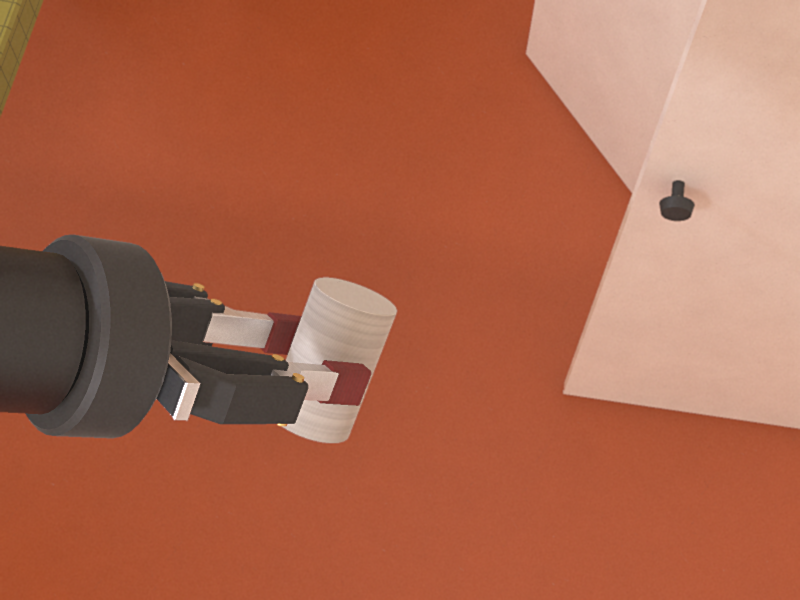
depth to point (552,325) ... 158.0 cm
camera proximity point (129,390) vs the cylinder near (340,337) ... Point (129,390)
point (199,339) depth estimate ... 53.5 cm
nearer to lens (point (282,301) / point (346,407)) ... Point (346,407)
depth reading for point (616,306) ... 130.5 cm
